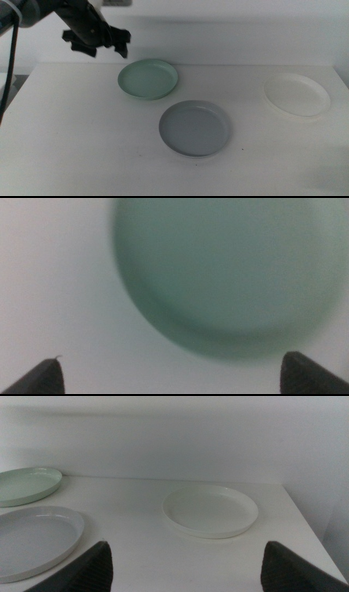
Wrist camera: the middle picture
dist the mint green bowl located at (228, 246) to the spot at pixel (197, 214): 3.6 centimetres
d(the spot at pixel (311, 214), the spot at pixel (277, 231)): 3.4 centimetres
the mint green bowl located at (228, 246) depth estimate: 28.9 centimetres
